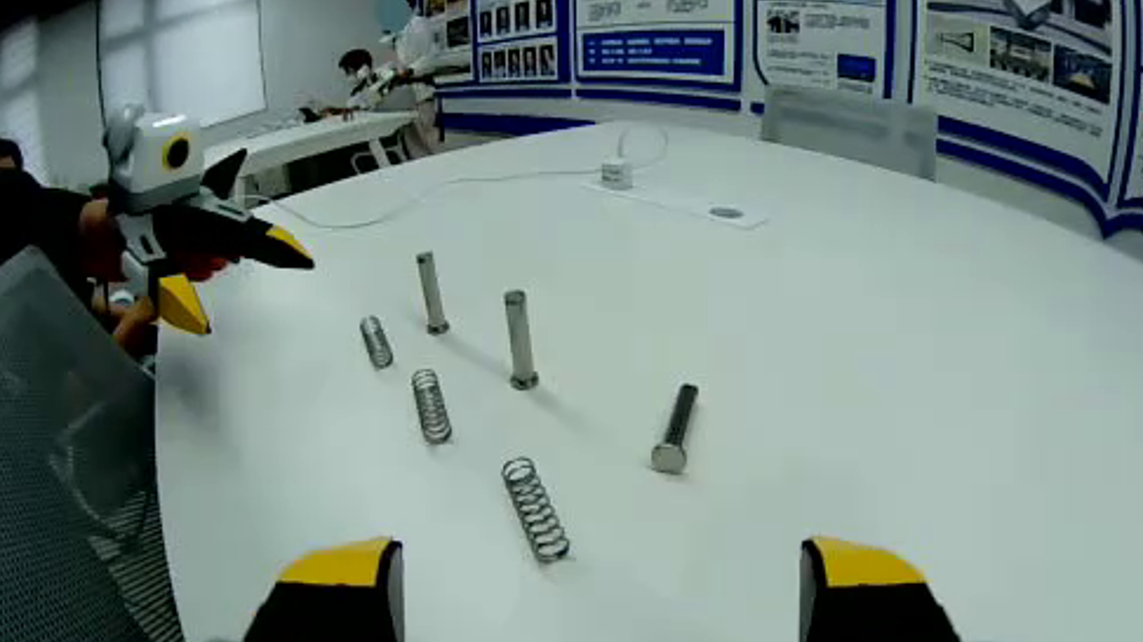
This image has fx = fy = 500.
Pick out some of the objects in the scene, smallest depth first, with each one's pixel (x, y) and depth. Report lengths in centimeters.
metal spring: [549, 542], 18.6 cm
metal pin: [669, 457], 21.7 cm
metal spring: [433, 422], 24.8 cm
metal pin: [523, 375], 28.0 cm
metal spring: [375, 339], 31.5 cm
metal pin: [438, 323], 33.7 cm
white power adapter: [615, 175], 63.8 cm
gray mesh chair: [892, 135], 94.4 cm
white table: [266, 151], 171.7 cm

